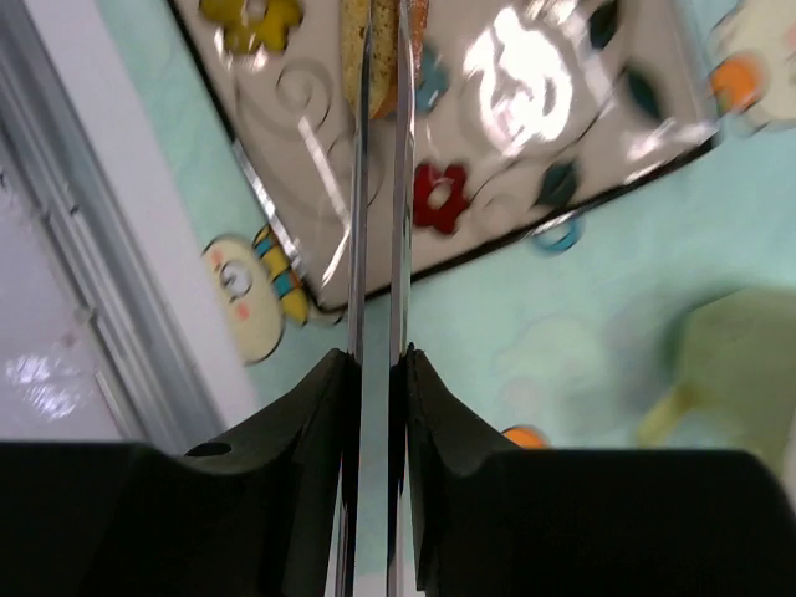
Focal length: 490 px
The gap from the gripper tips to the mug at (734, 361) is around 14.2 cm.
